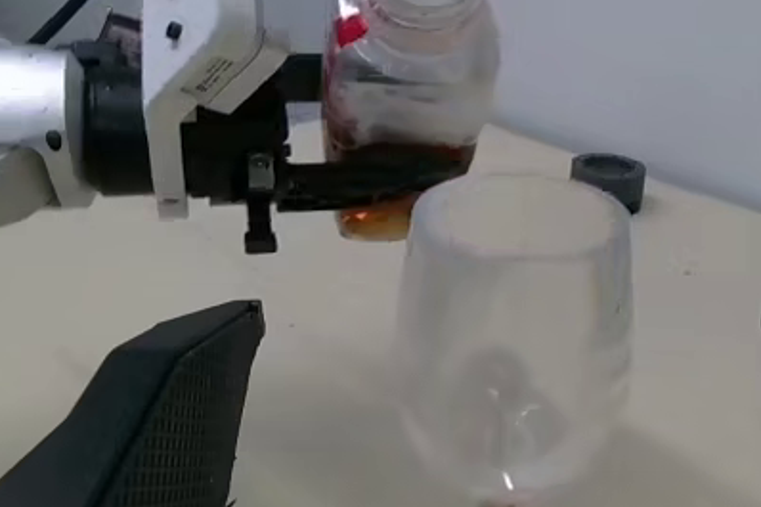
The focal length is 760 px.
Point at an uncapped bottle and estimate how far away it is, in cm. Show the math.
Location: (408, 83)
Edge pixels: (327, 38), (498, 54)
Size in the image = sqrt((498 - 327)^2 + (54 - 38)^2) = 172 px
Real size: about 6.0 cm
Distance from the camera = focal length * real size / size in the image = 760 * 6.0 / 172 = 26.5 cm
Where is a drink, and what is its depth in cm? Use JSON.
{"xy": [379, 219], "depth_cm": 29.6}
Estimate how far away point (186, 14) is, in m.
0.225
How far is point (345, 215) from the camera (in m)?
0.295
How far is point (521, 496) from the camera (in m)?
0.226
